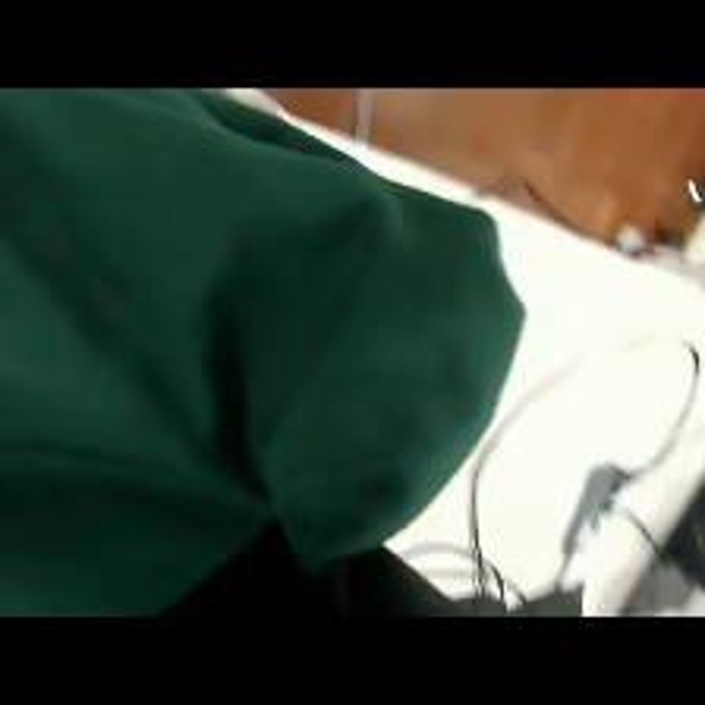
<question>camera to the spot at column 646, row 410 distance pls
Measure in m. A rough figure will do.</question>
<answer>Approximately 0.74 m.</answer>
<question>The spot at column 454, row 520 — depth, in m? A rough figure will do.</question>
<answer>Its depth is about 0.66 m.</answer>
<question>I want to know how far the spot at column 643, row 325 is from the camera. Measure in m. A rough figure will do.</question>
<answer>0.69 m, roughly.</answer>
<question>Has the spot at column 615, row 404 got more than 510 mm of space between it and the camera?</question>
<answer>yes</answer>
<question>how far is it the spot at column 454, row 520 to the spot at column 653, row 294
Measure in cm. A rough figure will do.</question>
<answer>Looks like 29 cm.</answer>
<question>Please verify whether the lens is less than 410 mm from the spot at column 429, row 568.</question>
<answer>no</answer>
